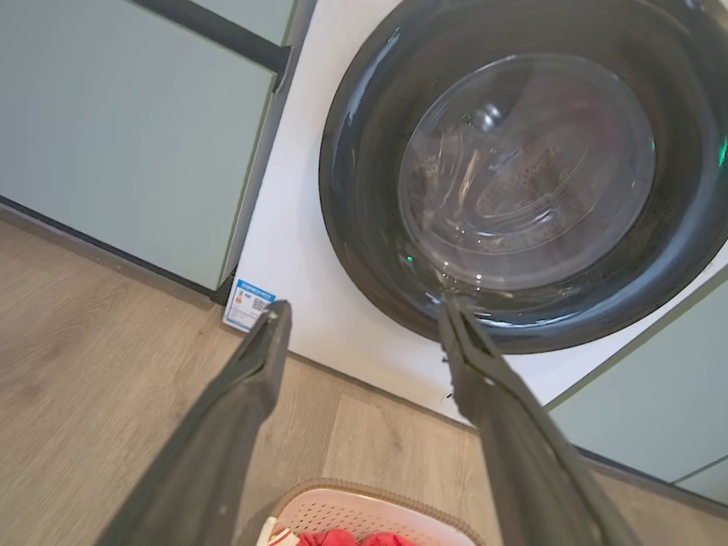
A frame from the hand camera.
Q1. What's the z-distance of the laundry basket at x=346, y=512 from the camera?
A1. 0.475 m.

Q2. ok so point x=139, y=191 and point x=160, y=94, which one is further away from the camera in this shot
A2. Point x=139, y=191.

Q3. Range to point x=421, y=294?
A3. 0.526 m.

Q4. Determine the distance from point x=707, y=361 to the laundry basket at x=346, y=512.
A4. 0.617 m.

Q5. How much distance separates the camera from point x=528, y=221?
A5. 0.488 m.

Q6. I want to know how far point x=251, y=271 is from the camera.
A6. 0.595 m.

